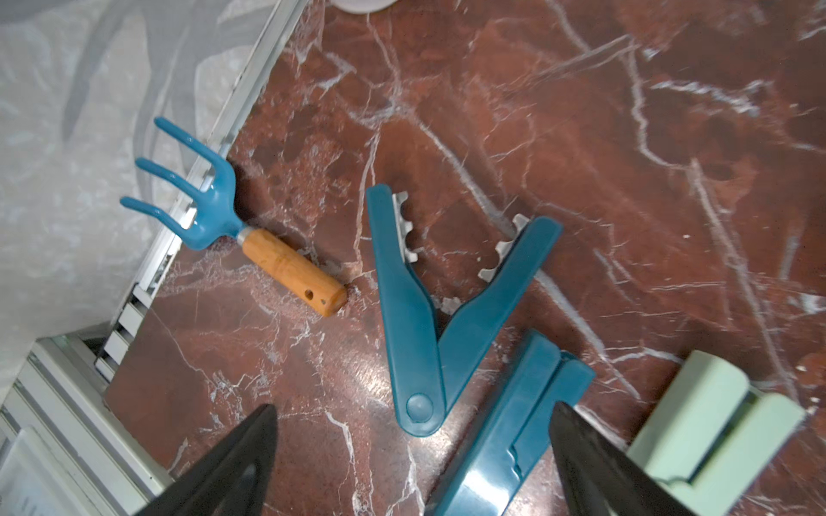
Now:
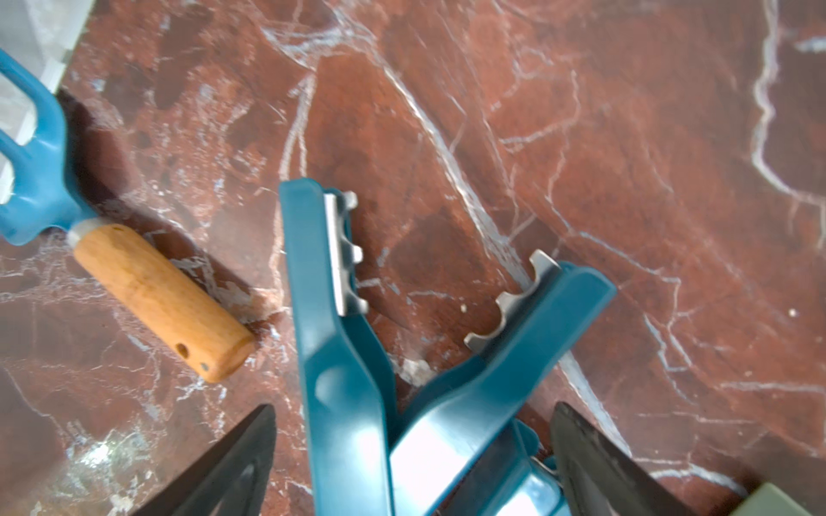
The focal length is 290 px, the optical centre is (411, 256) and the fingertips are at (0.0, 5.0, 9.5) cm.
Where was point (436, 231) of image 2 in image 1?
[457, 214]
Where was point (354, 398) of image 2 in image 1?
[415, 309]
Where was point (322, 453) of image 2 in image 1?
[396, 347]
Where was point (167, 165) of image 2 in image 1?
[290, 193]
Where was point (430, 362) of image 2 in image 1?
[460, 297]
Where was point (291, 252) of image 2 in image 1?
[373, 230]
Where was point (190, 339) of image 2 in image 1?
[313, 286]
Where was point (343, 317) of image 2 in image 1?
[405, 263]
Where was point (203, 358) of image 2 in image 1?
[322, 296]
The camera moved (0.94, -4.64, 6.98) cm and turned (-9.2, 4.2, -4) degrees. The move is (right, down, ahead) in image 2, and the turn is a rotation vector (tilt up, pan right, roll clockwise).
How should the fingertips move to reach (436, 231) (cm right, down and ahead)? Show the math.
Match in image 1: (457, 214)
Lens distortion: small
Corrected for the turn = (457, 214) rotated by (9.2, -4.2, 4) degrees = (441, 168)
Shift in y = 168 − 231 = -63 px
Pixels from centre = 168 − 256 = -88 px
Depth = (focal length × move down − pixels from centre × move ahead) / shift = (290 × (-4.64) − (-88) × 6.98) / (-63) = (-1345.6 − (-614.24)) / (-63) = -731.36 / (-63) = 11.6 cm
Right of the camera = (x − centre x) × depth / focal length = (436 − 411) × 11.6 / 290 = 1.0 cm
Down from the camera = (y − centre y) × depth / focal length = (231 − 256) × 11.6 / 290 = -1.0 cm
Offset = (right, down, depth) − fingertips = (1.0, -1.0, 11.6) − (0.0, 5.0, 9.5) = (1.0, -6.0, 2.1) cm
Is that point where the fingertips would close? no
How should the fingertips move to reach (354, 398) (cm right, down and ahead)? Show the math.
Match in image 1: (415, 309)
Lens distortion: small
Corrected for the turn = (415, 309) rotated by (9.2, -4.2, 4) degrees = (392, 261)
Shift in y = 261 − 398 = -137 px
Pixels from centre = 261 − 256 = 5 px
Depth = (focal length × move down − pixels from centre × move ahead) / shift = (290 × (-4.64) − 5 × 6.98) / (-137) = (-1345.6 − 34.9) / (-137) = -1380.5 / (-137) = 10.1 cm
Right of the camera ≈ -2.0 cm
Down from the camera ≈ 4.6 cm
Offset = (right, down, depth) − fingertips = (-2.0, 4.6, 10.1) − (0.0, 5.0, 9.5) = (-2.0, -0.4, 0.6) cm
Is that point where the fingertips would close? maybe
